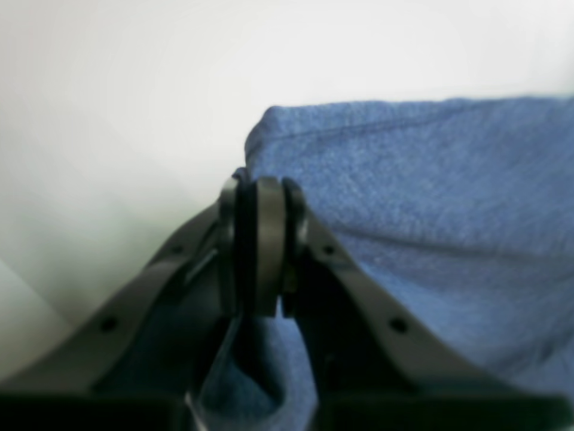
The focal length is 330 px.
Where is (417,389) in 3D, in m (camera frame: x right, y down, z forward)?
(0.020, 0.027, 0.052)

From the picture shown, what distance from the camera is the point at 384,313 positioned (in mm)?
68

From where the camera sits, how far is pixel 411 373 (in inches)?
2.13

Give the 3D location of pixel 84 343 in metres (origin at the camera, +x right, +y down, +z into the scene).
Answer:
(-0.036, 0.023, 0.055)

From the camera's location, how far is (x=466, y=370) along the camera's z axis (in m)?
0.057

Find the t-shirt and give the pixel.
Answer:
(455, 197)

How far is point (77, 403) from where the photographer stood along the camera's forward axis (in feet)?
0.122

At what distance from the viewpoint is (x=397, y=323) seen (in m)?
0.068

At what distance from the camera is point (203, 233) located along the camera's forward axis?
0.093 m

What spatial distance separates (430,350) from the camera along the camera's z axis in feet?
0.197

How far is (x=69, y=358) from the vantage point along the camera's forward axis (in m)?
0.052
